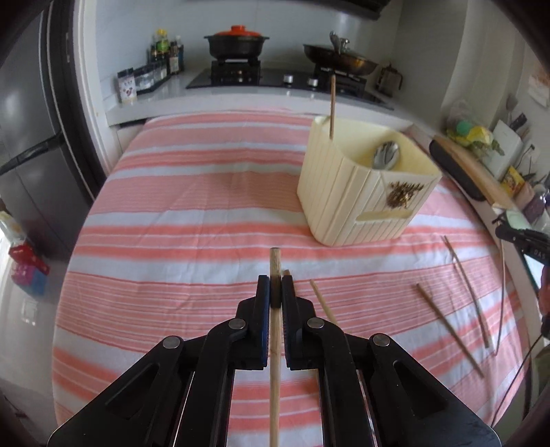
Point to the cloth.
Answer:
(450,323)

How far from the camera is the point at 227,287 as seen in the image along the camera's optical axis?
221 millimetres

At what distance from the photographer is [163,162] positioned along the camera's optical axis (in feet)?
1.14

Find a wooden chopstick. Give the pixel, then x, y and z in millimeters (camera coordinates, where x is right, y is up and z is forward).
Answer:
(274, 344), at (1, -75, 122)

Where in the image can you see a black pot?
[237, 43]

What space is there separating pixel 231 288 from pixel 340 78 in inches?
33.58

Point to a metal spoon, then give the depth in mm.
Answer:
[387, 156], 287 mm

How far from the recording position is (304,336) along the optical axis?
72 mm

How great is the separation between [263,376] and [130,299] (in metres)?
0.17

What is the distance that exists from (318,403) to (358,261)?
18.0 cm

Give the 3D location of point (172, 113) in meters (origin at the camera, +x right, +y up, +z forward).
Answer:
(-0.285, 0.322, 0.487)

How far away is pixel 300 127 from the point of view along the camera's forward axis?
0.49 meters

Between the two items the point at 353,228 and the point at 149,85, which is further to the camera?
the point at 149,85

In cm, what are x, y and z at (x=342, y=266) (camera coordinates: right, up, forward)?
(8.6, -4.9, 25.3)

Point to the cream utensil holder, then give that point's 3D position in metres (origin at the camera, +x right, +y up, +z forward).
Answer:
[358, 203], at (0.089, 0.025, 0.210)

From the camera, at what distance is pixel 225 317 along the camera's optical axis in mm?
200

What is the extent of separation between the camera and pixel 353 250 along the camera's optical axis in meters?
0.27

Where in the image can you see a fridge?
[28,155]

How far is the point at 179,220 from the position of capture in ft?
0.88

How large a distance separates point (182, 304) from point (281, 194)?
208mm

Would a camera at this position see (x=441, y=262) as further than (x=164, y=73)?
No

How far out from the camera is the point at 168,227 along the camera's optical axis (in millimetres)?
259

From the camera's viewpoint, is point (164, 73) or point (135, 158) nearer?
point (135, 158)
